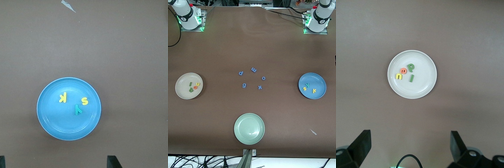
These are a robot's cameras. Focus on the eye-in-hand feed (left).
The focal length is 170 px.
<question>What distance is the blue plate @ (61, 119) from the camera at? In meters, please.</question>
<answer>Its depth is about 0.54 meters.</answer>
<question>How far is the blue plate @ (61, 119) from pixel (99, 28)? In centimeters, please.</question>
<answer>Straight line: 31 centimeters.</answer>
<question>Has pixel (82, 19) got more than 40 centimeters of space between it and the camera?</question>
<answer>Yep</answer>
